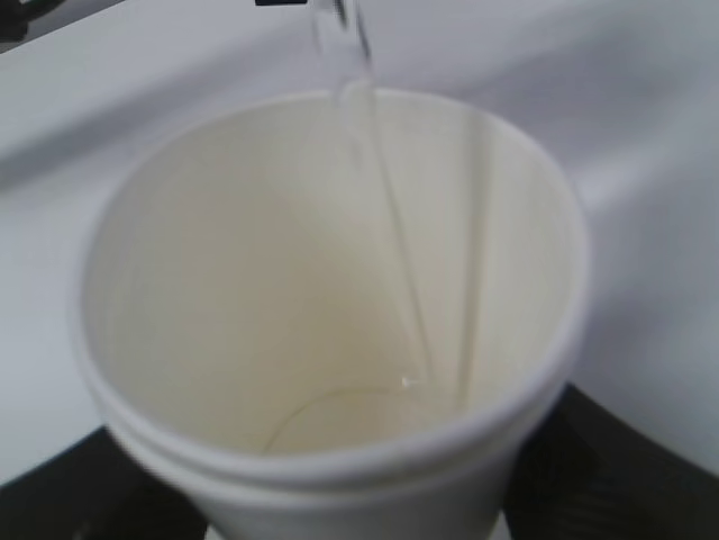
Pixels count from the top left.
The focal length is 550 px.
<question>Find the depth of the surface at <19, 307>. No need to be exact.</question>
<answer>Approx. 30cm</answer>
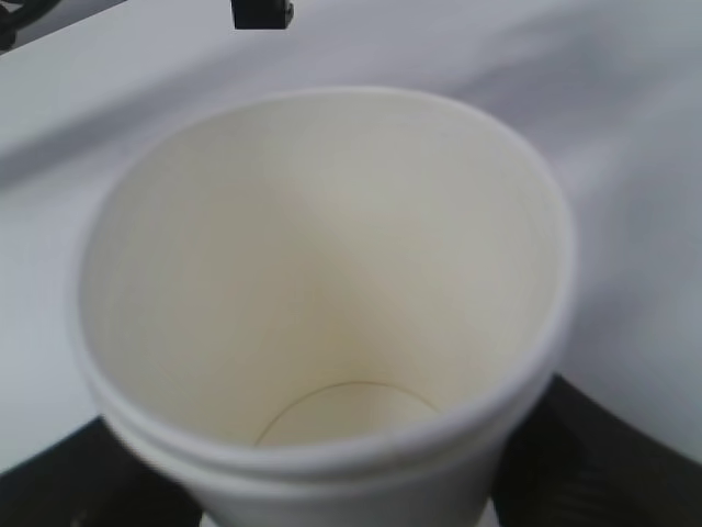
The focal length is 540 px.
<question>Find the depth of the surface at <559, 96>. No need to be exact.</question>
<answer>Approx. 30cm</answer>
